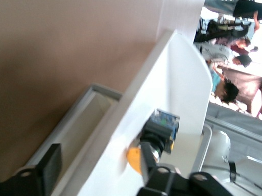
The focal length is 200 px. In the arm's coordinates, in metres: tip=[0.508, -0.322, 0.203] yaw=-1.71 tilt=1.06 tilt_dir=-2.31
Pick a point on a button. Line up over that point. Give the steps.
Button: pixel (161, 133)
Going straight down, the gripper lands at: (101, 152)
Error right in the picture ≈ 0.086 m
Error up in the picture ≈ -0.049 m, after correcting for the viewing angle (in raw pixels, the point is above the landing spot)
Picture right, in the arm's axes = (cos(yaw), sin(yaw)) = (cos(-1.71), sin(-1.71)) = (-0.139, -0.990)
Picture up, in the arm's axes = (-sin(yaw), cos(yaw)) = (0.990, -0.139)
Move = error right · picture right + error up · picture up = 0.086 · (-0.139, -0.990) + (-0.049) · (0.990, -0.139) = (-0.060, -0.078) m
Target = tip + move = (0.508, -0.322) + (-0.060, -0.078) = (0.448, -0.400) m
Length of the move = √((-0.060)² + (-0.078)²) = 0.098 m
Lined up before the move (within 0.02 m)? 0.098 ≥ 0.02, so no
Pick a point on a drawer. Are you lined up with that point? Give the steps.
Drawer: pixel (173, 80)
Going straight down, the gripper lands at: (101, 152)
Error right in the picture ≈ 0.170 m
Error up in the picture ≈ -0.028 m, after correcting for the viewing angle (in raw pixels, the point is above the landing spot)
Picture right, in the arm's axes = (cos(yaw), sin(yaw)) = (cos(-1.71), sin(-1.71)) = (-0.139, -0.990)
Picture up, in the arm's axes = (-sin(yaw), cos(yaw)) = (0.990, -0.139)
Move = error right · picture right + error up · picture up = 0.170 · (-0.139, -0.990) + (-0.028) · (0.990, -0.139) = (-0.051, -0.164) m
Target = tip + move = (0.508, -0.322) + (-0.051, -0.164) = (0.457, -0.486) m
Length of the move = √((-0.051)² + (-0.164)²) = 0.172 m
Lined up (within 0.02 m)? 0.172 ≥ 0.02, so no
